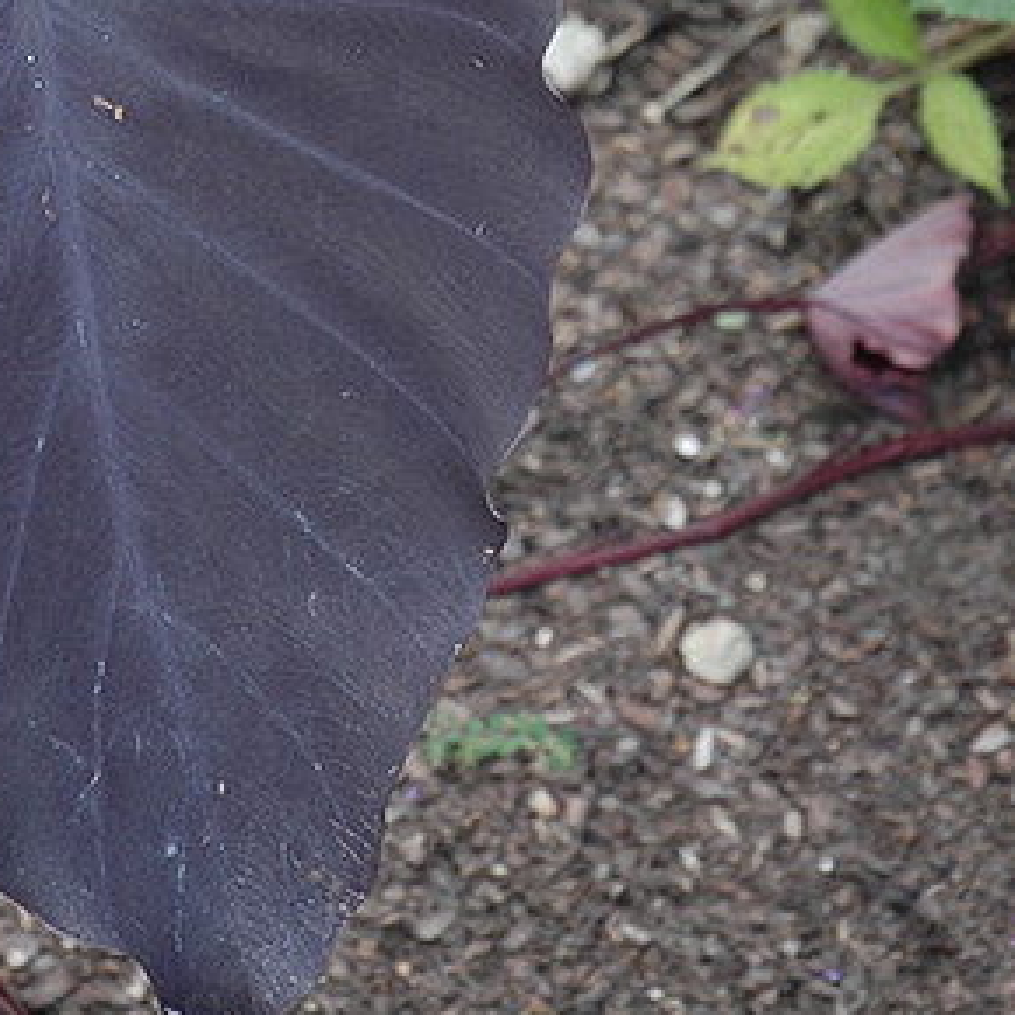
(1) Give me the width of the small green leaflet seen at 799,127, please.
Solution: That'd be about 3.3 cm.
(2) What is the longest dimension of the small green leaflet seen at 799,127?
Solution: It comes to about 5.5 cm.
